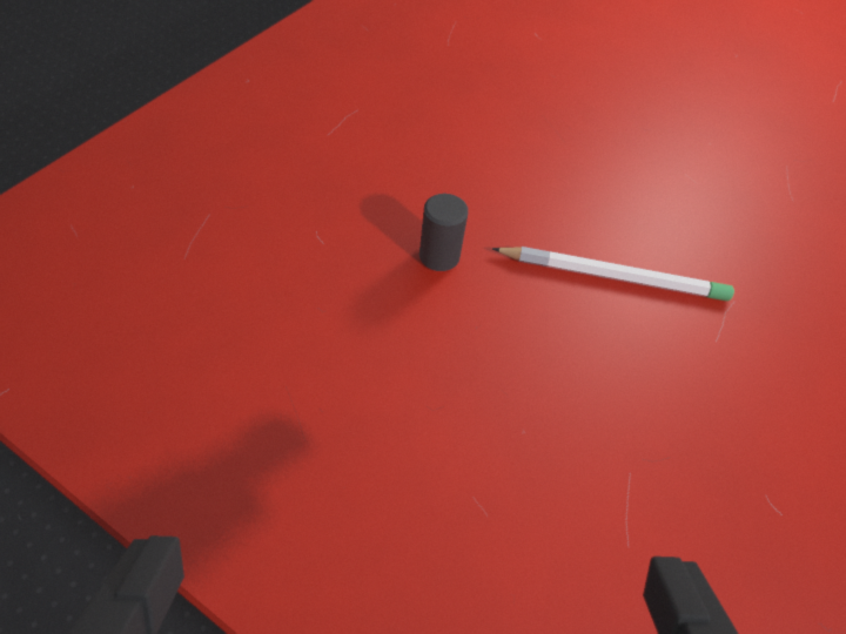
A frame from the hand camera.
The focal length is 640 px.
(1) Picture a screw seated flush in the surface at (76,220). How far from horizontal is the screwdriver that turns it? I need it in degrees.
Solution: 90
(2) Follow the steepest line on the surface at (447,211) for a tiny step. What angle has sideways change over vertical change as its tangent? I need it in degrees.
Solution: 90
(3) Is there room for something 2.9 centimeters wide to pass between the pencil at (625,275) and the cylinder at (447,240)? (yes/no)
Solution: no
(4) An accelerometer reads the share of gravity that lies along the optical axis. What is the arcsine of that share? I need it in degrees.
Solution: 55
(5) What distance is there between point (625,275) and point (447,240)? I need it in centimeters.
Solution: 9.7
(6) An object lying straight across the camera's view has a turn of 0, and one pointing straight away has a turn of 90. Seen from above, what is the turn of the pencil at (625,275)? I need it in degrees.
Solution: 11
